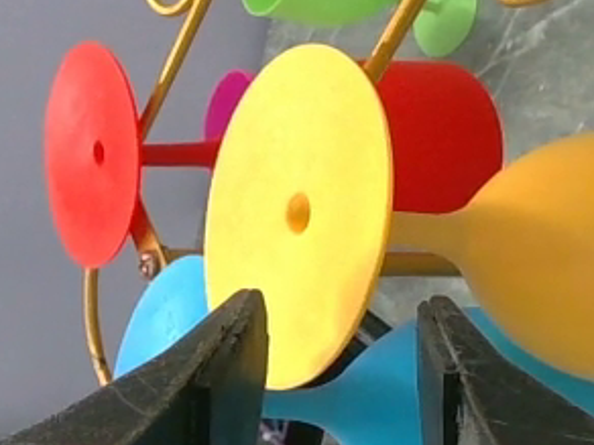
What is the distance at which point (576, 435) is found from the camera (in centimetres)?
7.7

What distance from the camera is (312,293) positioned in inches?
6.42

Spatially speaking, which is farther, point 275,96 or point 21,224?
point 21,224

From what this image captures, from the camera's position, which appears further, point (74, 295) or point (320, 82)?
point (74, 295)

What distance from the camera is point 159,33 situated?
0.872 meters

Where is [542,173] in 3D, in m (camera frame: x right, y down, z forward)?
(0.066, -0.013, 0.211)

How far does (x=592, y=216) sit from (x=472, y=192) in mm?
131

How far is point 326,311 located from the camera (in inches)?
6.19

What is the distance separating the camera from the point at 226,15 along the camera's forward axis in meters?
0.899

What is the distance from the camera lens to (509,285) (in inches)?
8.11

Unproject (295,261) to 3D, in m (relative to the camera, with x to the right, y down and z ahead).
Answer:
(0.000, 0.008, 0.171)

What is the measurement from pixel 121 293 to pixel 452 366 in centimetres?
89.2

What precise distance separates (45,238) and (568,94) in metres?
0.593

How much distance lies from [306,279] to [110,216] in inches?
4.44

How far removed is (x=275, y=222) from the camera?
0.180 metres

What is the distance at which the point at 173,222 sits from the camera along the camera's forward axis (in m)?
0.969

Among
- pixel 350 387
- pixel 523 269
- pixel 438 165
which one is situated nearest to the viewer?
pixel 523 269

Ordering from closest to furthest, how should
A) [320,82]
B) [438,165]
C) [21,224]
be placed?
[320,82], [438,165], [21,224]

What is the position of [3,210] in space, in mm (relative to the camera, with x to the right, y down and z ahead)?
(-303, -13, 861)

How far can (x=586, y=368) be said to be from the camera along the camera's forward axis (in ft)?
0.732

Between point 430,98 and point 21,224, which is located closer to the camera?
point 430,98

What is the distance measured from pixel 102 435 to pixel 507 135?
0.525 meters

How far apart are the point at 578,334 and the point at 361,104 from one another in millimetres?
100
